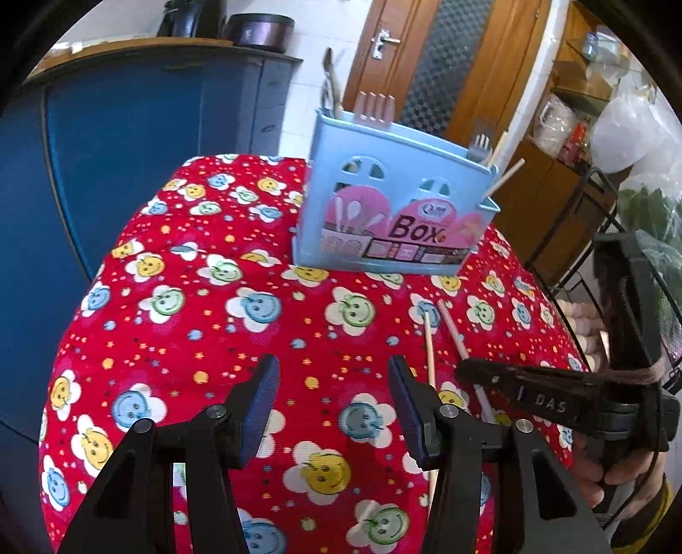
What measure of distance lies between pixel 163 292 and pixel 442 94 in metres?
1.424

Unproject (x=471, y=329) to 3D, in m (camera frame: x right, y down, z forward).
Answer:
(0.132, 0.036, 0.232)

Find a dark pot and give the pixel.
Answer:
[258,31]

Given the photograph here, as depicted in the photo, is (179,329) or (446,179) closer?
(179,329)

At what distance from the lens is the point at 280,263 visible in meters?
0.247

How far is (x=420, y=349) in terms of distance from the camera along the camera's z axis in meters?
0.202

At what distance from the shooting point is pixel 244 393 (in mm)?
85

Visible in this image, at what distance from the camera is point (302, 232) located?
0.224 meters

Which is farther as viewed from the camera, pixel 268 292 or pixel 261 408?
pixel 268 292

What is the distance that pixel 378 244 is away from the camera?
22.6cm

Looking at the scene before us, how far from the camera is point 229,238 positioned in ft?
0.825

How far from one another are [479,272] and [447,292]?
0.100 m

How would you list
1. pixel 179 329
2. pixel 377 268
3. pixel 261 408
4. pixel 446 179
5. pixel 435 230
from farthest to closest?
pixel 377 268 > pixel 435 230 > pixel 446 179 > pixel 179 329 > pixel 261 408

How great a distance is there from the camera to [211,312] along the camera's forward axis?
0.572ft

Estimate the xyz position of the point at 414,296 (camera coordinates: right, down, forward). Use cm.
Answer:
(7.2, 0.4, 23.5)

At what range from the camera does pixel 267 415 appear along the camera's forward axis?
3.66 inches

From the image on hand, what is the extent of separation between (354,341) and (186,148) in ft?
2.323

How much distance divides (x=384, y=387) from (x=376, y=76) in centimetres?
136.4
